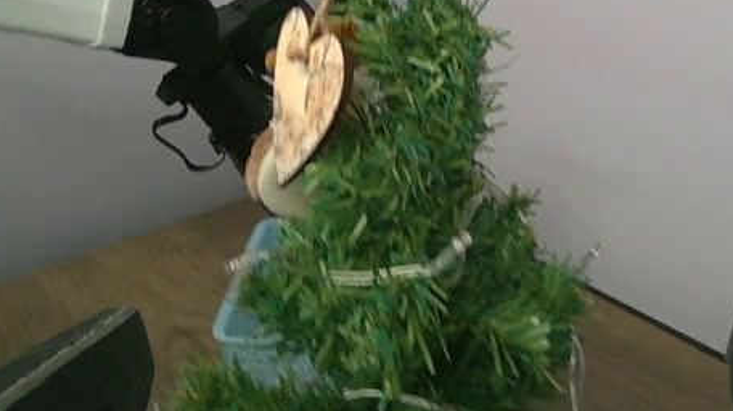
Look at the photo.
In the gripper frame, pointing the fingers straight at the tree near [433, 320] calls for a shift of 0.1 cm left and 9.7 cm down.
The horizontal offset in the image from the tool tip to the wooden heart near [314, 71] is 5.1 cm left.
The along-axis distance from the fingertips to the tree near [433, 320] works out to 11.1 cm.
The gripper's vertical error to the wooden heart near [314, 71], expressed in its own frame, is 2.0 cm down.
